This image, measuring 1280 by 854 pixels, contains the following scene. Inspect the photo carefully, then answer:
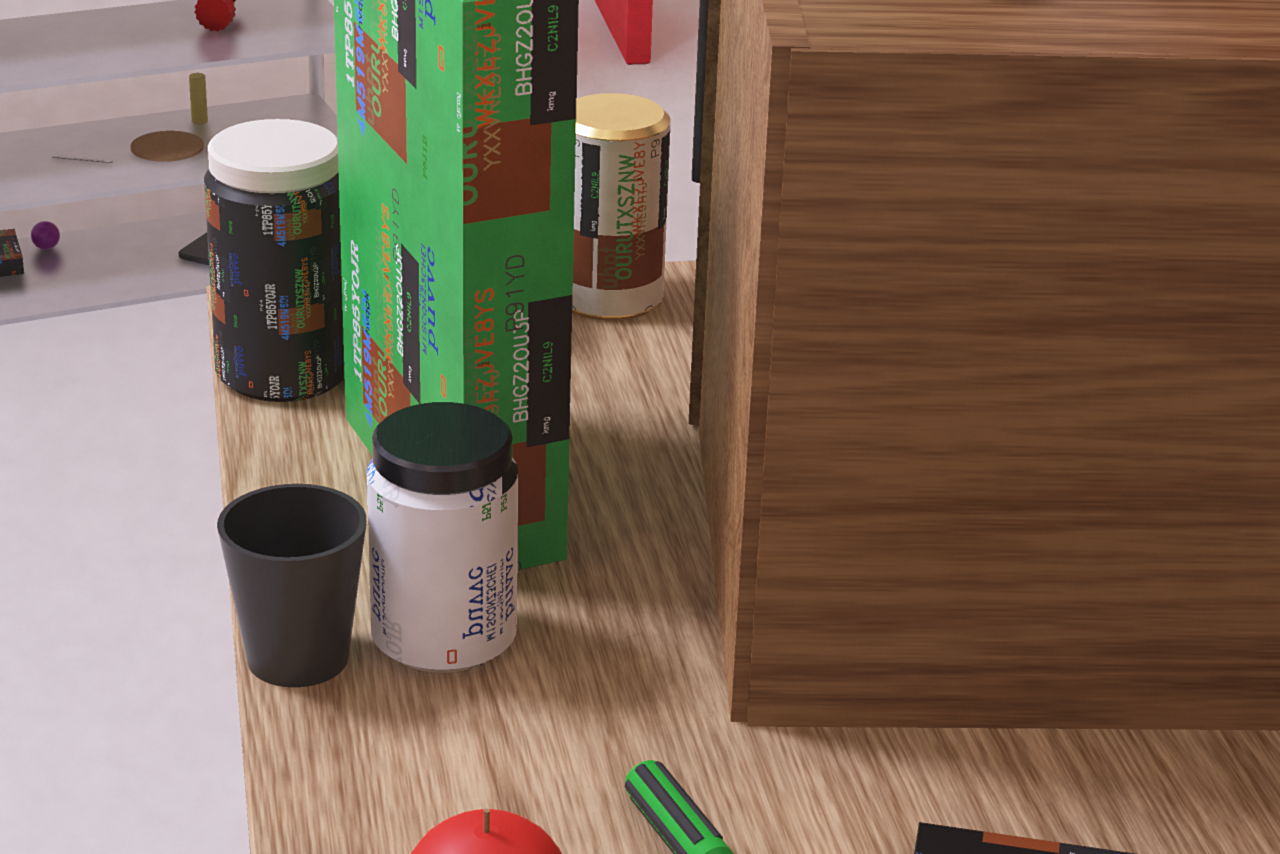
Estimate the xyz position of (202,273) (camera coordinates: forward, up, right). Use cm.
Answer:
(317.6, 19.8, -56.4)

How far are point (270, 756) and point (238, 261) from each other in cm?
33.9

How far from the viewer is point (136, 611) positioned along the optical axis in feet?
8.21

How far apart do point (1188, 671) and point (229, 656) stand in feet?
4.87

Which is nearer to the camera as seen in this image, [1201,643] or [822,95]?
[822,95]

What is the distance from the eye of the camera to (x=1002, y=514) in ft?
3.51

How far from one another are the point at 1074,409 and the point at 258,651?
38.4 centimetres

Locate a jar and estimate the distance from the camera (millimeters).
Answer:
[443, 536], 1106 millimeters

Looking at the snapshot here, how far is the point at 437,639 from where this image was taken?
3.718ft

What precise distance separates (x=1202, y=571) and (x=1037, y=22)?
259 millimetres

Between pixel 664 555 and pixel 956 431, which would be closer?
pixel 956 431

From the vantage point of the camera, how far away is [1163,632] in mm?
1102

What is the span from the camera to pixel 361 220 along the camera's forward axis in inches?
49.75

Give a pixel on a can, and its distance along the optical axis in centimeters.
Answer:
[619, 206], 143.4 centimeters

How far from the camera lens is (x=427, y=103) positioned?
113.7 cm

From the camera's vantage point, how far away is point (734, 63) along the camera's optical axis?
1.15 metres

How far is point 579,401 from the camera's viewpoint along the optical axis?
4.543 feet

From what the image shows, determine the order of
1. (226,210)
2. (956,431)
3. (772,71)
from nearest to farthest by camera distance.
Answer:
(772,71)
(956,431)
(226,210)

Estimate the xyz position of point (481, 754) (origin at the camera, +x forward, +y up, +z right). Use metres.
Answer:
(1.095, -0.146, -0.070)
